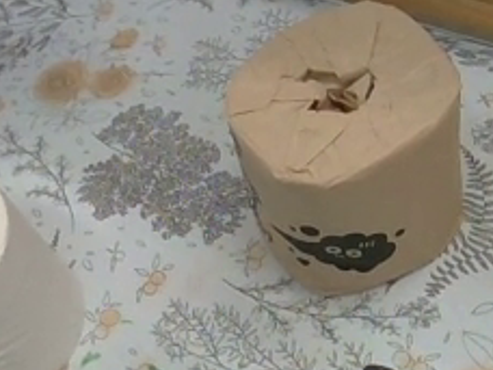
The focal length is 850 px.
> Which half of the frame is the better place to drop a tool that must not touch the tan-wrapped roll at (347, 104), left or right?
Left
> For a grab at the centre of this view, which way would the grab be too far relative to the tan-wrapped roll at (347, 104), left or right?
Left
